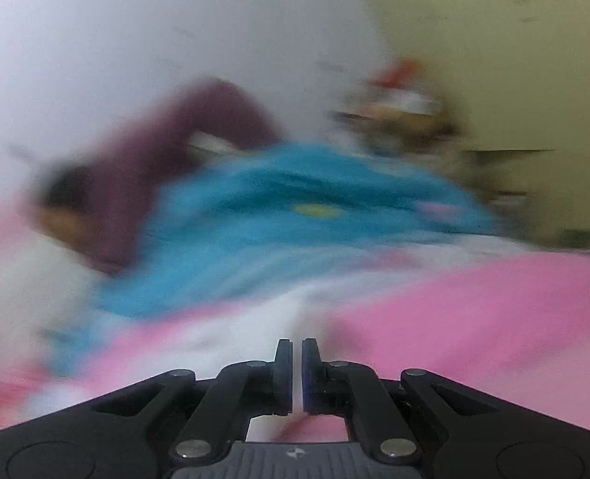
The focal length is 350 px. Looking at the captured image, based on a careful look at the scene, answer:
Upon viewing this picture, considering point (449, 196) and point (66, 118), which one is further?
point (66, 118)

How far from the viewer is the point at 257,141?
29.31 inches

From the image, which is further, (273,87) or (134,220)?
(273,87)

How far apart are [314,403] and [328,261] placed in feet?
0.893

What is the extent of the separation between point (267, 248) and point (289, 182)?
0.491 ft

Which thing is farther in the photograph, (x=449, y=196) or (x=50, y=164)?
(x=50, y=164)

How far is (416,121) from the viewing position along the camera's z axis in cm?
112.1

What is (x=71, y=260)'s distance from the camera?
1.016m

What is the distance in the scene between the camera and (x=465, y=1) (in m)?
0.816

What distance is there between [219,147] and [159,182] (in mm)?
147

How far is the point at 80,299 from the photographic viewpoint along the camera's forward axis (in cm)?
103.0

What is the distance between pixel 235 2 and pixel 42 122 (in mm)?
818

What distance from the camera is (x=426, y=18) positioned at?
3.321ft

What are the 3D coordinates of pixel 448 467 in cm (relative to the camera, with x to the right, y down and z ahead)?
(2.7, 3.9, 4.7)

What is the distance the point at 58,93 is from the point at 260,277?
1126 millimetres

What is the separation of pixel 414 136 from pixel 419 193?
0.673m

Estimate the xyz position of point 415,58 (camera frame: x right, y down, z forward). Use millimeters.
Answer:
(468, -722, 1200)

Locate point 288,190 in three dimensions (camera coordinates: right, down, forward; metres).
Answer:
(-0.009, -0.071, 0.510)

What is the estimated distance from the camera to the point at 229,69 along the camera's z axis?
3.748ft

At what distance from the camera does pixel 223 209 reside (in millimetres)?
487

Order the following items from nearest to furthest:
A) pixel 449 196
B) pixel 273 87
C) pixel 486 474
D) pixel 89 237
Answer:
pixel 486 474 → pixel 449 196 → pixel 89 237 → pixel 273 87

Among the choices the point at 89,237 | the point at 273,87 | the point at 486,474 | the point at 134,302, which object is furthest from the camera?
the point at 273,87

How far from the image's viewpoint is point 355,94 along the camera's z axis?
1.314 meters
